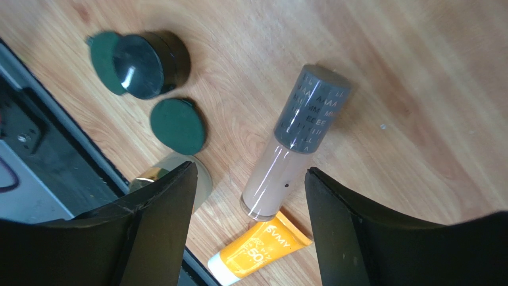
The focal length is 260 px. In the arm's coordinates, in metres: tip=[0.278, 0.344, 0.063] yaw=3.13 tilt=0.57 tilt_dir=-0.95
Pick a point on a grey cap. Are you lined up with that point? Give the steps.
Grey cap: pixel (296, 140)
Spot straight below the gripper: (263, 153)
Gap right in the picture ≈ 0.023 m
Gap up in the picture ≈ 0.014 m
Picture right, in the arm's axes = (cos(yaw), sin(yaw)) = (cos(3.13), sin(3.13)) = (-1.000, 0.012)
Picture up, in the arm's axes = (-sin(yaw), cos(yaw)) = (-0.012, -1.000)
Move = gap right × picture right + gap up × picture up = 0.023 × (-1.000, 0.012) + 0.014 × (-0.012, -1.000) = (-0.023, -0.014) m
Goal = tip + move = (0.278, 0.344) + (-0.023, -0.014) = (0.255, 0.330) m
Distance to move = √((-0.023)² + (-0.014)²) = 0.027 m
Lined up (within 0.02 m)? 0.027 ≥ 0.02, so no
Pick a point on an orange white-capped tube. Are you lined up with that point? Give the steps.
Orange white-capped tube: pixel (260, 253)
Spot straight below the gripper: (263, 153)
Gap right in the picture ≈ -0.007 m
Gap up in the picture ≈ -0.108 m
Picture right, in the arm's axes = (cos(yaw), sin(yaw)) = (cos(3.13), sin(3.13)) = (-1.000, 0.012)
Picture up, in the arm's axes = (-sin(yaw), cos(yaw)) = (-0.012, -1.000)
Move = gap right × picture right + gap up × picture up = -0.007 × (-1.000, 0.012) + (-0.108) × (-0.012, -1.000) = (0.008, 0.108) m
Goal = tip + move = (0.278, 0.344) + (0.008, 0.108) = (0.286, 0.452) m
Distance to move = √(0.008² + 0.108²) = 0.108 m
Lined up (within 0.02 m)? 0.108 ≥ 0.02, so no
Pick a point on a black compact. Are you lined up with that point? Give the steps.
Black compact: pixel (146, 64)
Spot straight below the gripper: (263, 153)
Gap right in the picture ≈ -0.080 m
Gap up in the picture ≈ 0.055 m
Picture right, in the arm's axes = (cos(yaw), sin(yaw)) = (cos(3.13), sin(3.13)) = (-1.000, 0.012)
Picture up, in the arm's axes = (-sin(yaw), cos(yaw)) = (-0.012, -1.000)
Move = gap right × picture right + gap up × picture up = -0.080 × (-1.000, 0.012) + 0.055 × (-0.012, -1.000) = (0.079, -0.056) m
Goal = tip + move = (0.278, 0.344) + (0.079, -0.056) = (0.357, 0.288) m
Distance to move = √(0.079² + (-0.056)²) = 0.097 m
Lined up (within 0.02 m)? 0.097 ≥ 0.02, so no
